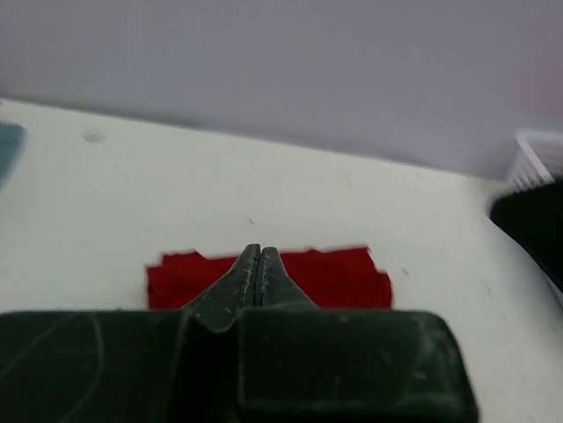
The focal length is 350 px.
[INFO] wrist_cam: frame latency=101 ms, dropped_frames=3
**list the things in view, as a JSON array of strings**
["dark gripper fingers", "red fabric", "white surface", "blue-grey item at left edge", "white basket-like item at right edge", "dark shape at right edge", "pale grey-purple backdrop"]

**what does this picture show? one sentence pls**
A gripper camera view of red fabric on a white surface, with the dark gripper fingers in front of it.

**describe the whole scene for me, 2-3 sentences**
Dark gripper fingers fill the bottom of the view, in front of a piece of red fabric lying on a white surface. A blue-grey item is cut off at the left edge, and part of a white basket-like item and a dark shape show at the right. A plain pale grey-purple backdrop runs behind the surface, and the image is a bit blurry.

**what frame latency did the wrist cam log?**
101 ms

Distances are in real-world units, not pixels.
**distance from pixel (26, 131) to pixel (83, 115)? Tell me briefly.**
Pixel (26, 131) and pixel (83, 115) are 3.0 in apart.

